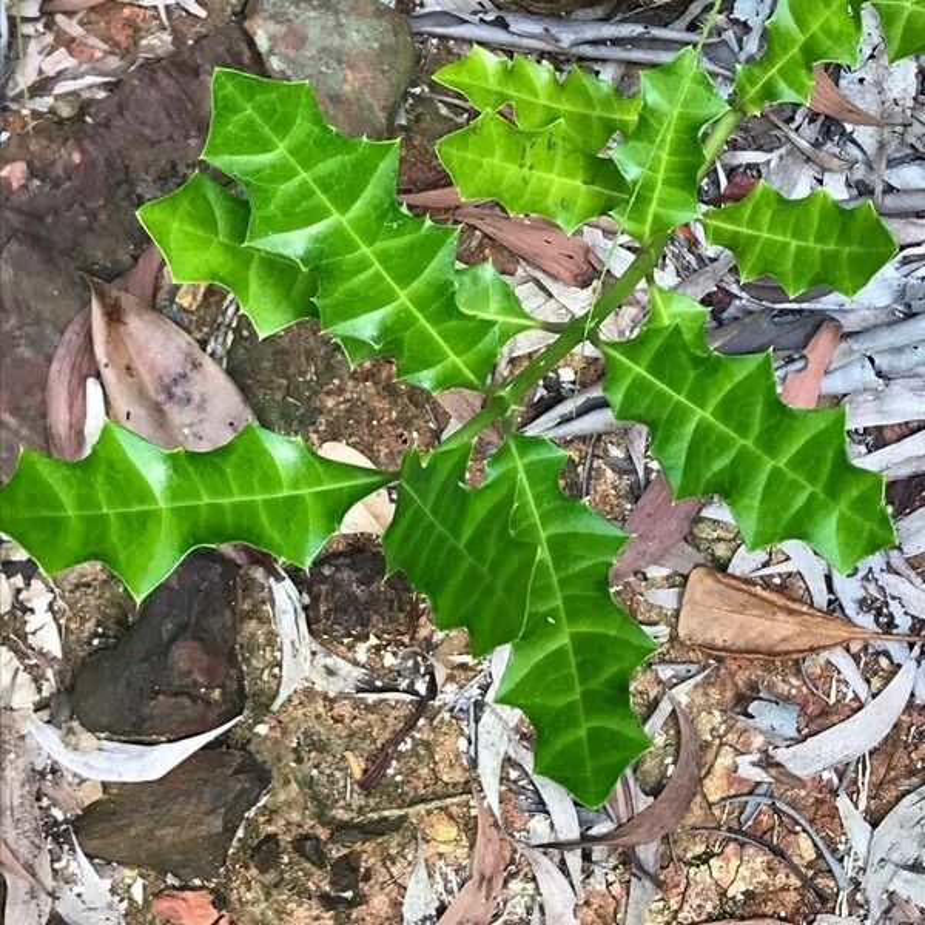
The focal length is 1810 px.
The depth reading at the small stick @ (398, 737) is 40 centimeters.
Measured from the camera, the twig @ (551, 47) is 40 centimeters away.
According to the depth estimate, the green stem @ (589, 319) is 34 centimeters from the camera.
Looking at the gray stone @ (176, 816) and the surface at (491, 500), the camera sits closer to the surface at (491, 500).
